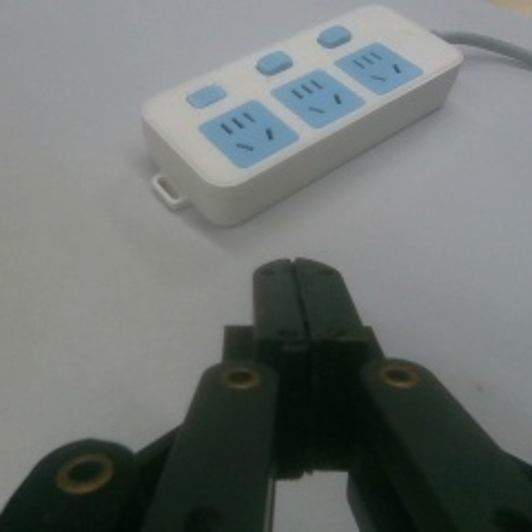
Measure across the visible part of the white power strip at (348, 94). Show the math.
Actual size ≈ 17.4 cm
Edges: (154, 177), (454, 49)
Apparent size = √((454 - 154)² + (177 - 49)²) = 326 px
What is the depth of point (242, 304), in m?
0.202
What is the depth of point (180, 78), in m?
0.285
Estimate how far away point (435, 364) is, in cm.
19.0
